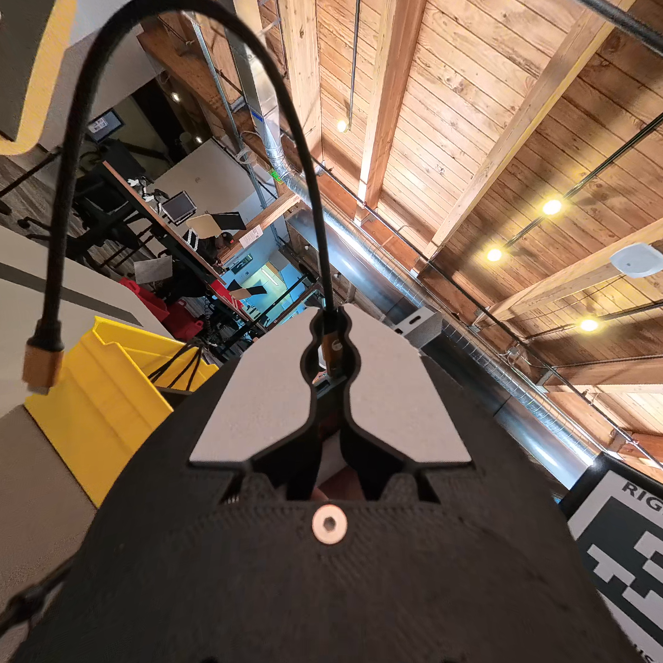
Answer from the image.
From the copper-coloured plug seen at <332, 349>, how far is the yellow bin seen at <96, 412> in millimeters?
243
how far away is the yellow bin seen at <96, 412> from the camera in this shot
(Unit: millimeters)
248
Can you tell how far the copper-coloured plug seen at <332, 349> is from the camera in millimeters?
141
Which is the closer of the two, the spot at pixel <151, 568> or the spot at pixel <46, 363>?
spot at pixel <151, 568>
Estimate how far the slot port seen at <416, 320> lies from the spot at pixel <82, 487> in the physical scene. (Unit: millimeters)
311
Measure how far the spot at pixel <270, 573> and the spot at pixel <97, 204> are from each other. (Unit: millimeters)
3342
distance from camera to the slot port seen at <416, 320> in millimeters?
171
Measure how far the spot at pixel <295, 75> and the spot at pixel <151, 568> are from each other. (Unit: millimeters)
4380
